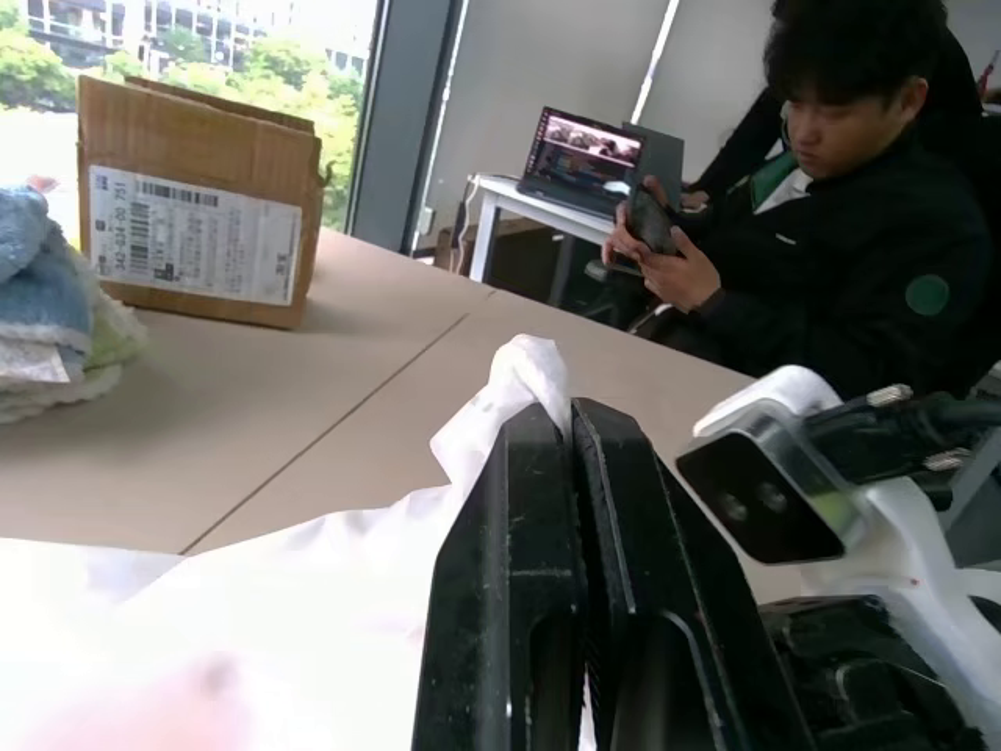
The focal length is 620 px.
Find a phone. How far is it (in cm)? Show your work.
Position in the image: (649, 221)
Endpoints: (629, 198), (674, 252)
Size in pixels = √((674 - 629)² + (252 - 198)²) = 70 px
Real size ≈ 9.2 cm
Distance from the camera = focal length · real size / size in pixels = 620 · 9.2 / 70 = 81.5 cm
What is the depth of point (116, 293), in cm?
39.9
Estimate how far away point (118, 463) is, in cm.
27.6
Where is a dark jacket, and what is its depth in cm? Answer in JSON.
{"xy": [846, 233], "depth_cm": 83.9}
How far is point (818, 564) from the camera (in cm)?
14.8
